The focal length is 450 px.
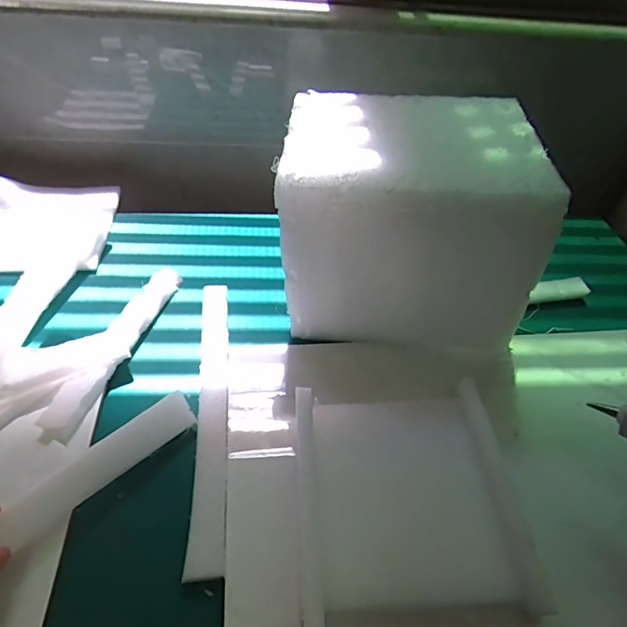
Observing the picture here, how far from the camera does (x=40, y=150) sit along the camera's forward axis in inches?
28.73

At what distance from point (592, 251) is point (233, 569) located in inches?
25.05

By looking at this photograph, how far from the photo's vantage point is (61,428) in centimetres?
42.4

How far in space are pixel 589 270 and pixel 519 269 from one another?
0.29m

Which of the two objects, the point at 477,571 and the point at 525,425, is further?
the point at 525,425

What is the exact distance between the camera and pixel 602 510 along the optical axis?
16.49 inches

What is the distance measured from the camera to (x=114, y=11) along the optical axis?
62.5 cm

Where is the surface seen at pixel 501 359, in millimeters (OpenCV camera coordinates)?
(213, 52, 514)

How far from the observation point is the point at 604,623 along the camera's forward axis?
1.152 feet

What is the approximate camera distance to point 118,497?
0.40 meters

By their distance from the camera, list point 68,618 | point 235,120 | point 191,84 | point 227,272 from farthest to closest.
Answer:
point 191,84
point 235,120
point 227,272
point 68,618

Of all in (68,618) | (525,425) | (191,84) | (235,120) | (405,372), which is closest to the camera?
(68,618)

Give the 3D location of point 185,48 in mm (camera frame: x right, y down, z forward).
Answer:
(-301, -623, 1067)

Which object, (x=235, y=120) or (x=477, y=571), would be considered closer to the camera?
(x=477, y=571)

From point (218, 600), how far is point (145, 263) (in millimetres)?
420

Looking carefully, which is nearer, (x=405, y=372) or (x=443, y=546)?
(x=443, y=546)

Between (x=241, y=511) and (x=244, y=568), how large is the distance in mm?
43

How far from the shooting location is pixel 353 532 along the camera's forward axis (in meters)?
0.36

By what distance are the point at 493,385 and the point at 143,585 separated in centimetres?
38.0

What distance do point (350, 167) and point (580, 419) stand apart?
0.35 metres

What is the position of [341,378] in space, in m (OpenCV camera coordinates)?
(0.032, 0.074, 0.519)

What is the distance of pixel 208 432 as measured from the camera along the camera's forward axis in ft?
1.43

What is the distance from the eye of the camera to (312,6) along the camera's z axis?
26.76 inches
